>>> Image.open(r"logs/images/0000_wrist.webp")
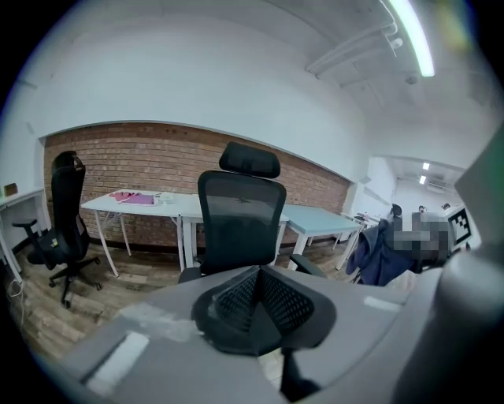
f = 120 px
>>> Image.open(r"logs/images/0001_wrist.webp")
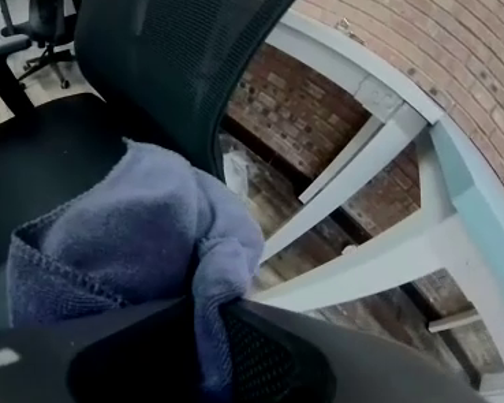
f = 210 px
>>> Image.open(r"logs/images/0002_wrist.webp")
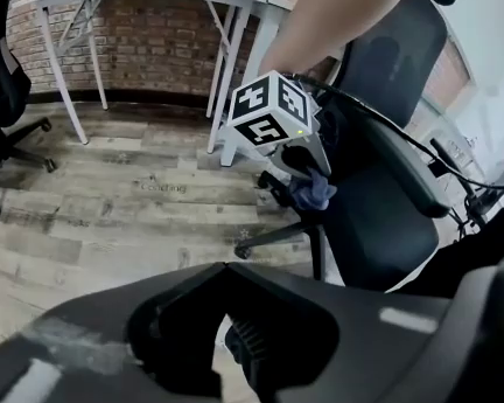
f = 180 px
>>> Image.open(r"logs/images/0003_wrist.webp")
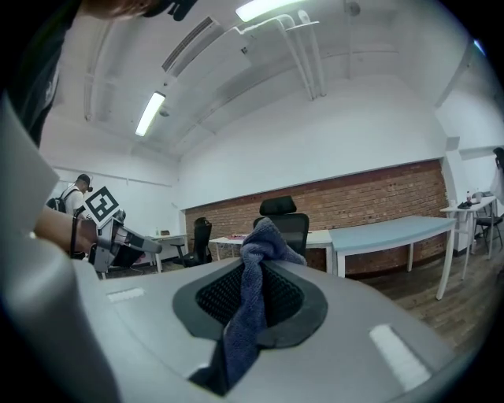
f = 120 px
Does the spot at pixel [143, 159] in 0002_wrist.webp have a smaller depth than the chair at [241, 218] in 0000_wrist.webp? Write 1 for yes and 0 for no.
0

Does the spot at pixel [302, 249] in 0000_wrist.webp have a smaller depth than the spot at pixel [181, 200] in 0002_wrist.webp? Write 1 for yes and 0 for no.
0

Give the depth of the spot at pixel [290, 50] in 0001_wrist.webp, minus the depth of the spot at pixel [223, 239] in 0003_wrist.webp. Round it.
-138 cm

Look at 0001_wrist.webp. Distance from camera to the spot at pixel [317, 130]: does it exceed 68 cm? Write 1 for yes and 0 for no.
1

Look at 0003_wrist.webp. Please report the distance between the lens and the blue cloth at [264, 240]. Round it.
11 cm

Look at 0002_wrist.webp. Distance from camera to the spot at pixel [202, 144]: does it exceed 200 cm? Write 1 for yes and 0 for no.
0

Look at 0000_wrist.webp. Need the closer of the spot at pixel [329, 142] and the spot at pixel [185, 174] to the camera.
the spot at pixel [185, 174]

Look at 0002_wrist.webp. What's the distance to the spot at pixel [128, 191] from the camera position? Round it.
65 cm

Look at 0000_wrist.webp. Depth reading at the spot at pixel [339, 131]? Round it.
149 cm

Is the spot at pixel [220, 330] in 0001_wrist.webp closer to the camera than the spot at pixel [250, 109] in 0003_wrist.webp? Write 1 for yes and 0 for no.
1

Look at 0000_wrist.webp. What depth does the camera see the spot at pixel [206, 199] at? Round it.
54 cm

